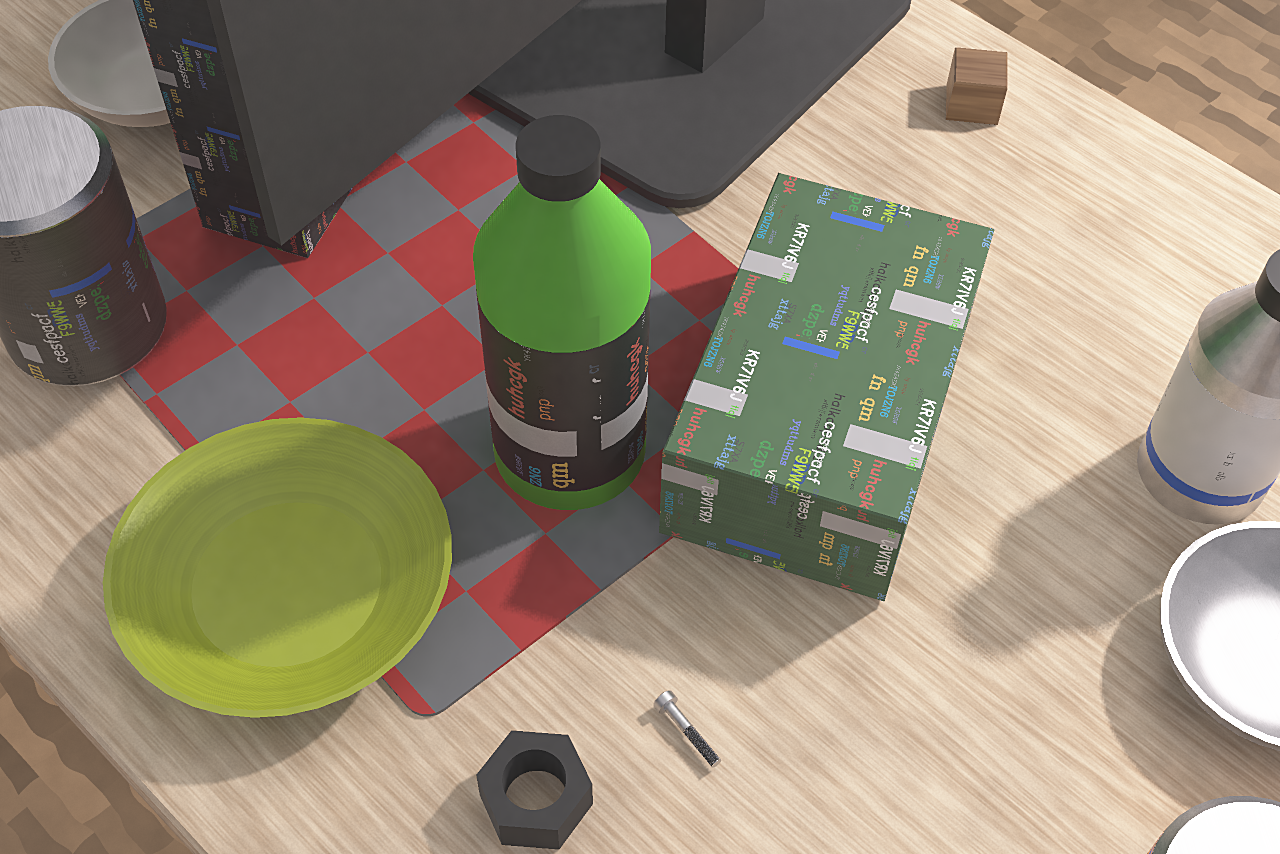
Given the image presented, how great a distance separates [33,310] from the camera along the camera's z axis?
27.27 inches

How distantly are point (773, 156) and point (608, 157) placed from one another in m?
0.09

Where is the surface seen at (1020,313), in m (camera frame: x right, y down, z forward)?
(0.182, -0.054, 0.777)

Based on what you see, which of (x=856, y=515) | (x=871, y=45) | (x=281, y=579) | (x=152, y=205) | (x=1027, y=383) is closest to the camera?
(x=856, y=515)

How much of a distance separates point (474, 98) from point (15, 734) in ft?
2.81

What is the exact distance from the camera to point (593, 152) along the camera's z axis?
57.1cm

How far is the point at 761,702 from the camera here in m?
0.66

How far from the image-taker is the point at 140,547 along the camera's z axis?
0.67 m

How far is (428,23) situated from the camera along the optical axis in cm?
67.8

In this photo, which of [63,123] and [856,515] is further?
[63,123]

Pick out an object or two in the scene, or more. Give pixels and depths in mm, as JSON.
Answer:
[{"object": "box", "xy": [823, 385], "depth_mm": 669}, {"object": "nut", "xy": [521, 761], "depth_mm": 630}]

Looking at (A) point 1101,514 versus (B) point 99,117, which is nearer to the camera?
(A) point 1101,514

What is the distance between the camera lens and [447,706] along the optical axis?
0.65m

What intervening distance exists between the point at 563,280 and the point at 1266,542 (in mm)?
321

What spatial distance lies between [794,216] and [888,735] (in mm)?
231

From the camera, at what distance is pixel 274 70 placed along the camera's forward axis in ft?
2.02

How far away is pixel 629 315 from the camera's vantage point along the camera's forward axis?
616mm

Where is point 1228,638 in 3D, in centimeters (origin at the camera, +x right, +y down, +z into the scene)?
(24.4, 8.8, 67.4)
